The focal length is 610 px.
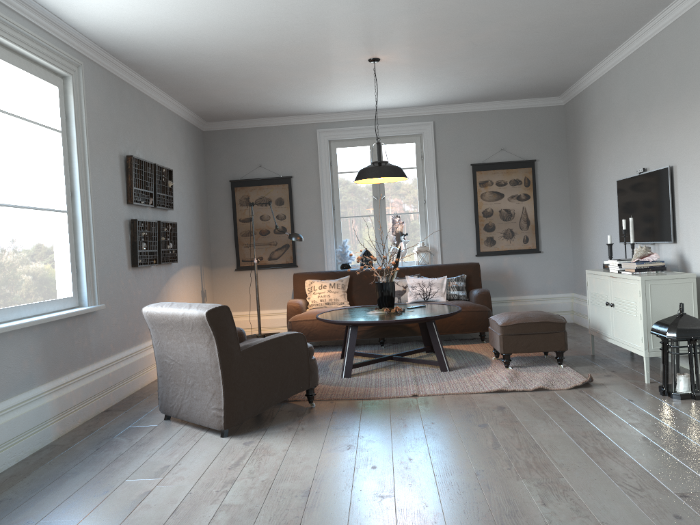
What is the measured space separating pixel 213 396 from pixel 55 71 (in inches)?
98.8

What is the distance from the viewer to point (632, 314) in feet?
14.5

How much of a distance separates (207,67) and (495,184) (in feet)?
12.3

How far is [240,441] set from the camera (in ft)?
11.6

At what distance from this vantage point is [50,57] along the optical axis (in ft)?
13.3

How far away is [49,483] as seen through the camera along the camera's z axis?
304 cm

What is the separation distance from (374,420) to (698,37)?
3494 mm

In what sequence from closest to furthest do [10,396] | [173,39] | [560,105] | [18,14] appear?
[10,396], [18,14], [173,39], [560,105]

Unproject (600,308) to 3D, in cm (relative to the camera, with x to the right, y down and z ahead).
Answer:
(210, 42, 509)

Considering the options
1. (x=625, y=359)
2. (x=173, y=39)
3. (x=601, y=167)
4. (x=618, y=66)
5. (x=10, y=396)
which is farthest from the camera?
(x=601, y=167)

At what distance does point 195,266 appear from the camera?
6984 mm

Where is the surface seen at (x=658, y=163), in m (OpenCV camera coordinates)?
(2.55, -0.78, 5.01)

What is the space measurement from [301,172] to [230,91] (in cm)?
164

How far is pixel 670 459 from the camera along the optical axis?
9.36ft

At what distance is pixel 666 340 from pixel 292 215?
15.3 feet

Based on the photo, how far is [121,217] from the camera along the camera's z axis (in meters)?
5.05

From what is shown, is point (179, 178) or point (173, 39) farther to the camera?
point (179, 178)

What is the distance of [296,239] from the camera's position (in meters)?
6.04

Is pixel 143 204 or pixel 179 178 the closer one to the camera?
pixel 143 204

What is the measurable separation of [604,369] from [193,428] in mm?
3155

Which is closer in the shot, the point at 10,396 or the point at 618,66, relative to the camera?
the point at 10,396

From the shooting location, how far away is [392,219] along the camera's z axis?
7.56 meters

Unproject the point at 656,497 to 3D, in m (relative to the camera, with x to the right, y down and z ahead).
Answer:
(1.24, 0.97, 2.46)
